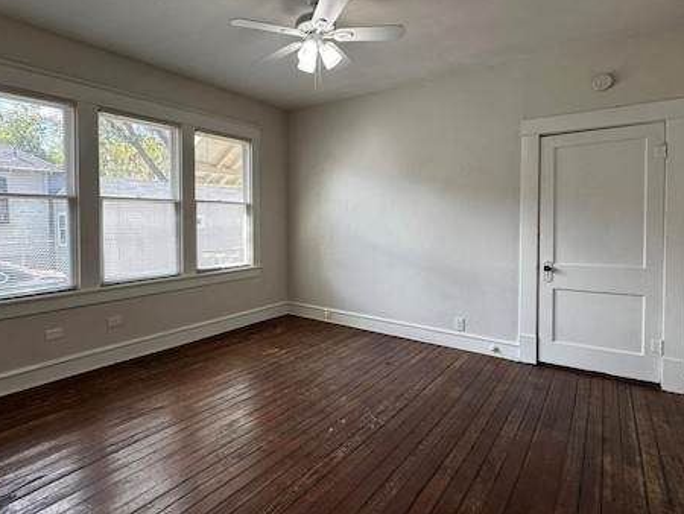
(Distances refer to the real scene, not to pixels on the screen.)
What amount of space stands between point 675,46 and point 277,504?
4.25 m

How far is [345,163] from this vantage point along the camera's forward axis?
507 cm

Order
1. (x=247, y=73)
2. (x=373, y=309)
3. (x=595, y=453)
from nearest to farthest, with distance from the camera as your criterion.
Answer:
(x=595, y=453) → (x=247, y=73) → (x=373, y=309)

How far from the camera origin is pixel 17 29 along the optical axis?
2771 mm

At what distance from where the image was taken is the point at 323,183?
5288mm

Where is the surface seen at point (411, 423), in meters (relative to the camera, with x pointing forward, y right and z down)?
(2.86, 0.44, 1.11)

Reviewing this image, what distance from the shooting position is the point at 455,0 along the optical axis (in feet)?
9.14

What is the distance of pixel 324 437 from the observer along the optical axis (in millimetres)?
2616

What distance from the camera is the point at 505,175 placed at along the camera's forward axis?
4.07 meters

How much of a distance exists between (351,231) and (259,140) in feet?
5.48

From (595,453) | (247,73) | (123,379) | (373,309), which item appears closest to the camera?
(595,453)

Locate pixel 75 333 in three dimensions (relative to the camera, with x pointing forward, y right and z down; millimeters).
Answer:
(3301, -2317, 662)

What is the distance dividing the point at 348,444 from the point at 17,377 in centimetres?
259

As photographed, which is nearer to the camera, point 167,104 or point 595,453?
point 595,453

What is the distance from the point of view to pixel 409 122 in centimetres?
456

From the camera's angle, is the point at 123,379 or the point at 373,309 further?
the point at 373,309

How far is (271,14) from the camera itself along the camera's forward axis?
112 inches

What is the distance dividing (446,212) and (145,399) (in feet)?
11.0

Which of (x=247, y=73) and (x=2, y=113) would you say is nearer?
(x=2, y=113)

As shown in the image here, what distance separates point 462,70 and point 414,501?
12.5 ft

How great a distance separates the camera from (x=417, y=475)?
7.55 ft

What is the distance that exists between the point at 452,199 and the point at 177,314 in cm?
315

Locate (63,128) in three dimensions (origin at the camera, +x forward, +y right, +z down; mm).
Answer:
(3130, -2369, -1089)
